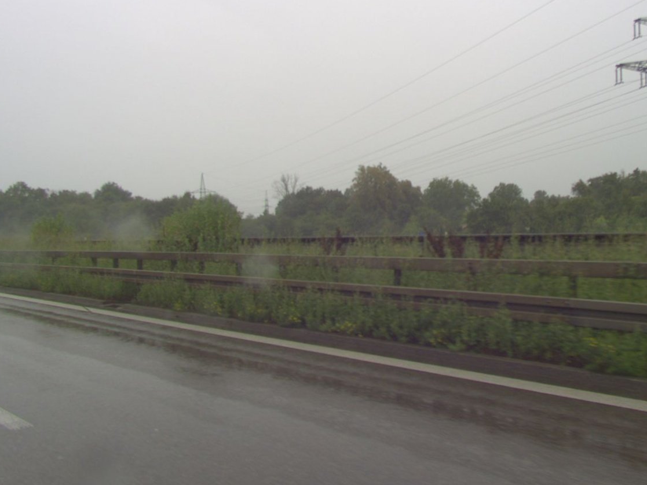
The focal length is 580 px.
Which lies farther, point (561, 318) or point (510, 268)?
point (510, 268)

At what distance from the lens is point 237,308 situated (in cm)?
1059

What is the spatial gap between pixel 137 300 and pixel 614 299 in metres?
10.0

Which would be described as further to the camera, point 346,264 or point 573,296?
point 346,264

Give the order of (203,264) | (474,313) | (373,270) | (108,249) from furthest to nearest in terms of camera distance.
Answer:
(108,249) → (203,264) → (373,270) → (474,313)

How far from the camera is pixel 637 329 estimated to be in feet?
19.3

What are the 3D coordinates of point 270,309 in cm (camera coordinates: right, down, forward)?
(-89, 111, 1008)

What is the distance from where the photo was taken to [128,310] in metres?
12.7

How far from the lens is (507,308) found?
23.0 feet

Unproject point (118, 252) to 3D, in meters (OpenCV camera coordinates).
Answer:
(-6.04, 0.27, 17.66)

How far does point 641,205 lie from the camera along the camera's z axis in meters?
70.5

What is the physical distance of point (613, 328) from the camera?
20.3 ft

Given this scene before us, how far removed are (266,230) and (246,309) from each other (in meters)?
4.35

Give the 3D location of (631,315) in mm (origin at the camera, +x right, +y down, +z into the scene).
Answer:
(3284, 753, 5962)

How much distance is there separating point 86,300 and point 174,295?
11.9 ft

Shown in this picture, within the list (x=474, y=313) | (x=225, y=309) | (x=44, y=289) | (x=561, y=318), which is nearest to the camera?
(x=561, y=318)

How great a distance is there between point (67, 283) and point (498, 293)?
12.4 m

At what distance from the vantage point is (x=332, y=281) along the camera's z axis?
31.7ft

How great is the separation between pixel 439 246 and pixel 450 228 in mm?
363

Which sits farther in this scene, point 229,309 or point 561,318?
point 229,309

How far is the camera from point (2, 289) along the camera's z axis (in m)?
18.6

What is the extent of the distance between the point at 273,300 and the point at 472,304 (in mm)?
3805

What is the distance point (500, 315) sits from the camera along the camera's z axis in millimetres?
6956
